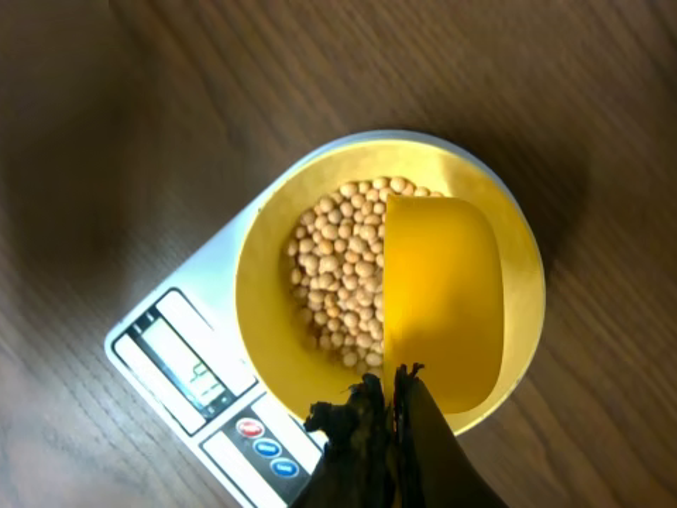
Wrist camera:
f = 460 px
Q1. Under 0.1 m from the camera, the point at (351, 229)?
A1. No

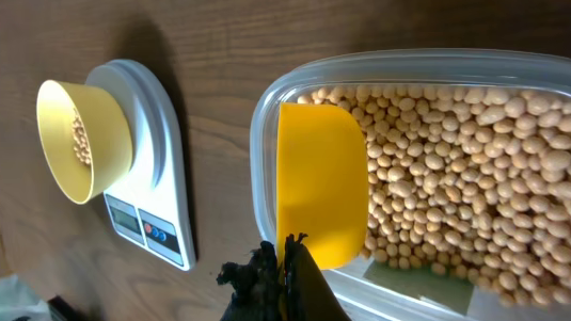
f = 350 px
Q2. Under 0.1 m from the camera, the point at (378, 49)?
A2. No

